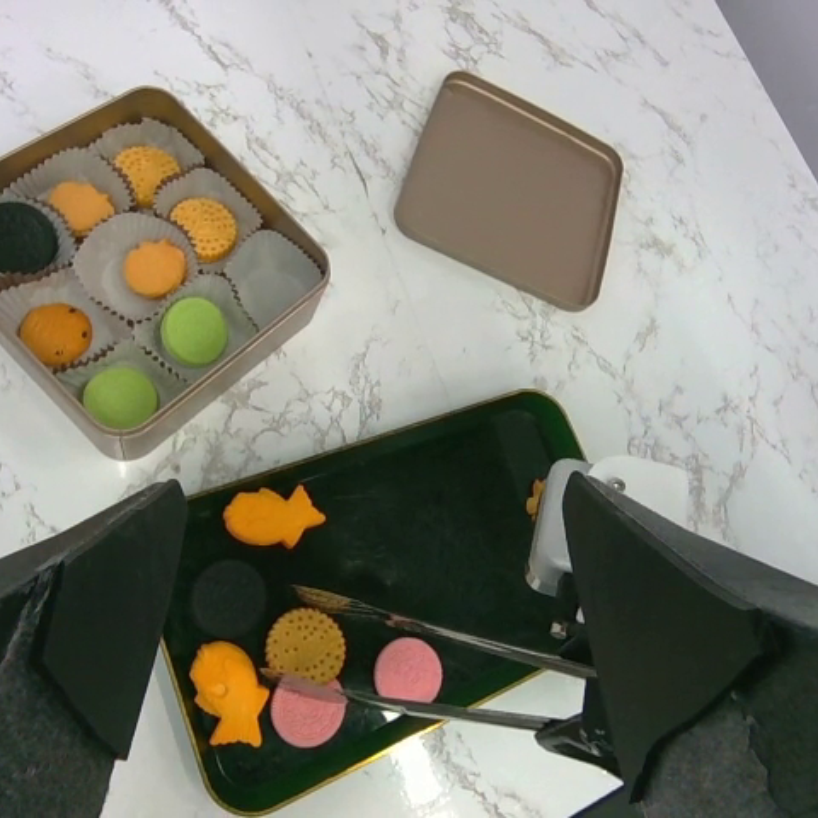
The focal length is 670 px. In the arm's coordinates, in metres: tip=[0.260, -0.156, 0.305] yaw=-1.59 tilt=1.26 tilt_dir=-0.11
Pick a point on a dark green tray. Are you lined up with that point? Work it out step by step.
Dark green tray: at (426, 532)
Going straight down, the gripper lands at: (246, 604)
Offset right in the image: about 0.119 m
Offset up in the image: about 0.051 m
Image right, in the arm's axes = (cos(yaw), sin(yaw)) = (cos(-1.59), sin(-1.59)) = (-0.019, -1.000)
Image up, in the arm's axes = (-sin(yaw), cos(yaw)) = (1.000, -0.019)
Move = offset right * image right + offset up * image up = 0.119 * (-0.019, -1.000) + 0.051 * (1.000, -0.019) = (0.049, -0.120) m
Goal = tip + move = (0.260, -0.156) + (0.049, -0.120) = (0.309, -0.276) m
Length of the move = sqrt(0.049^2 + (-0.120)^2) = 0.130 m
Lined up (within 0.02 m)? 0.130 >= 0.02, so no
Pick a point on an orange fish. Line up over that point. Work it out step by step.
Orange fish: at (259, 518)
Going straight down, the gripper lands at: (246, 604)
Offset right in the image: about 0.004 m
Offset up in the image: about 0.051 m
Image right, in the arm's axes = (cos(yaw), sin(yaw)) = (cos(-1.59), sin(-1.59)) = (-0.019, -1.000)
Image up, in the arm's axes = (-sin(yaw), cos(yaw)) = (1.000, -0.019)
Move = offset right * image right + offset up * image up = 0.004 * (-0.019, -1.000) + 0.051 * (1.000, -0.019) = (0.051, -0.005) m
Goal = tip + move = (0.260, -0.156) + (0.051, -0.005) = (0.311, -0.161) m
Length of the move = sqrt(0.051^2 + (-0.005)^2) = 0.051 m
Already lined up (within 0.02 m)? 0.051 >= 0.02, so no
